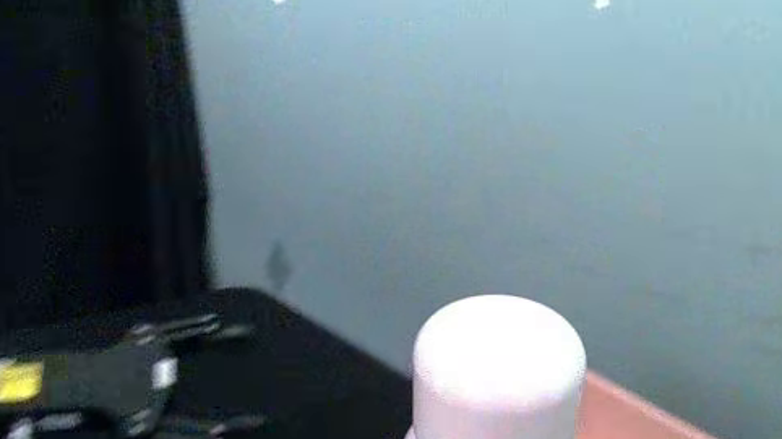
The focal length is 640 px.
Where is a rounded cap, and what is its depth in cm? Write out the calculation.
Position in the image: (498, 360)
Opposite edges: (415, 389), (580, 393)
Size in pixels = sqrt((580 - 415)^2 + (393 - 389)^2) = 165 px
Physical size: about 3.0 cm
Depth = focal length * physical size / size in pixels = 640 * 3.0 / 165 = 11.6 cm
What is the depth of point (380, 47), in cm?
60.1
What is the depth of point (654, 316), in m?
0.444
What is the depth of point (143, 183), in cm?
93.0
